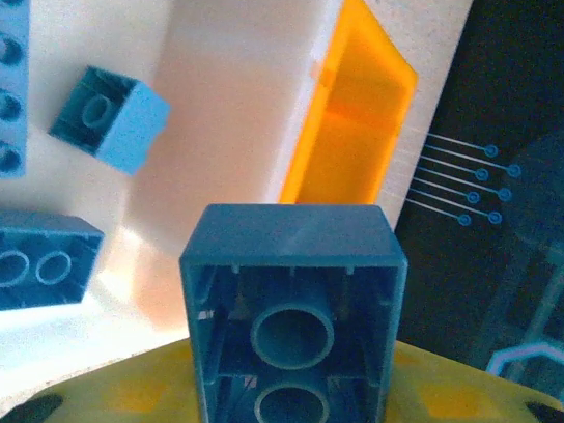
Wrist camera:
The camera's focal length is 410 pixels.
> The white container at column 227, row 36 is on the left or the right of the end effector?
left
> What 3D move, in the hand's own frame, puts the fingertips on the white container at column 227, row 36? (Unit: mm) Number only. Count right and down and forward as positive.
-27, -61, 106
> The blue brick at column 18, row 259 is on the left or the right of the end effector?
left
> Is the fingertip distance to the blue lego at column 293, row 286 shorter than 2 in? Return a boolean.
true
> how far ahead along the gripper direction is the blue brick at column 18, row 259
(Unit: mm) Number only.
47
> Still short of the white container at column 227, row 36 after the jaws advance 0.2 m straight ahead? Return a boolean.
false
